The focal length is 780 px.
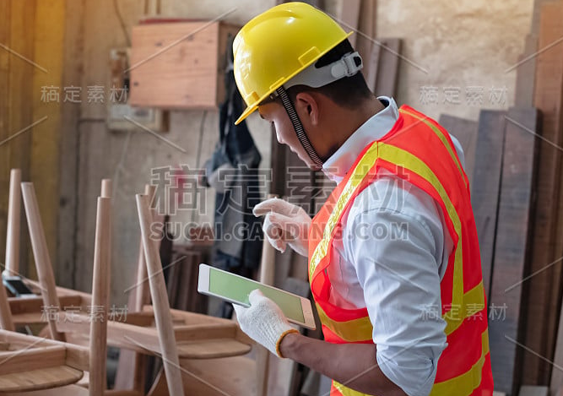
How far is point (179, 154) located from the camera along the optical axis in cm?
470

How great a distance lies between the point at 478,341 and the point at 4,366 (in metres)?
1.35

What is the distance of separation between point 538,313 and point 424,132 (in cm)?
187

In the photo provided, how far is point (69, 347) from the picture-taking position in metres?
2.39

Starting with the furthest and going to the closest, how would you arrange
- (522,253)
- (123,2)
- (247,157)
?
(123,2) → (247,157) → (522,253)

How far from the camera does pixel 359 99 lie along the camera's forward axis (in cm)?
167

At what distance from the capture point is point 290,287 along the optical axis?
3845 millimetres

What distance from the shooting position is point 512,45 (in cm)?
347

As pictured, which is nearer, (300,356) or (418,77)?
(300,356)

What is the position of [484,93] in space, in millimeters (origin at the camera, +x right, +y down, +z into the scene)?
(921, -474, 3537)

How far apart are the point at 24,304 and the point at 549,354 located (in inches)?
84.9

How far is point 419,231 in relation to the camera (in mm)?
1428

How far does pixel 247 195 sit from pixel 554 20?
1.73 m

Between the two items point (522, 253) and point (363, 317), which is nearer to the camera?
point (363, 317)

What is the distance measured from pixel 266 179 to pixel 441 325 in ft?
9.33

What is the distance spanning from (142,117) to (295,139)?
3234 mm

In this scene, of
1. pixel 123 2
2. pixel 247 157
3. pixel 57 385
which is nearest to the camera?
pixel 57 385

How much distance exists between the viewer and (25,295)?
3.18 meters

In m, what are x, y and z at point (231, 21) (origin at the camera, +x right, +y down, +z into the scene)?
(-0.28, -1.00, 4.42)

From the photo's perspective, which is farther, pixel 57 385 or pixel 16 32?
pixel 16 32

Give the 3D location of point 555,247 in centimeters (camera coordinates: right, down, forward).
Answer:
(115, 21, 328)

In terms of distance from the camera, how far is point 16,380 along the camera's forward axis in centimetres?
222

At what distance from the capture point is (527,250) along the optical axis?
328cm
